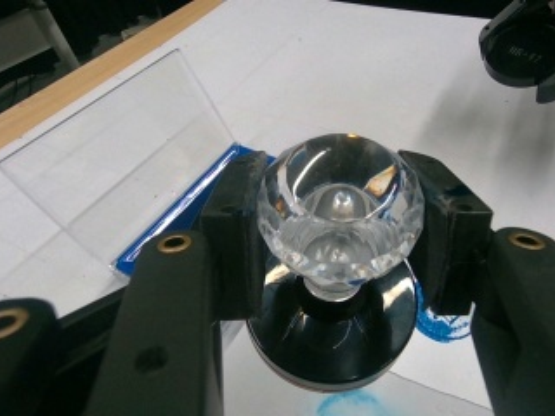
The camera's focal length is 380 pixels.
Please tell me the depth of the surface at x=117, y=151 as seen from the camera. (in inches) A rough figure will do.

10

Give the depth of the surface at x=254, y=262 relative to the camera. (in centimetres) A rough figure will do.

8

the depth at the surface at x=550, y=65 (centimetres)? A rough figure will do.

23

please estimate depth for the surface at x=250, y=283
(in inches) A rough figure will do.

3

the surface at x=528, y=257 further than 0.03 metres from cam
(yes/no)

Yes

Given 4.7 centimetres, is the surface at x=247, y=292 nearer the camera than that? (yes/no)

No

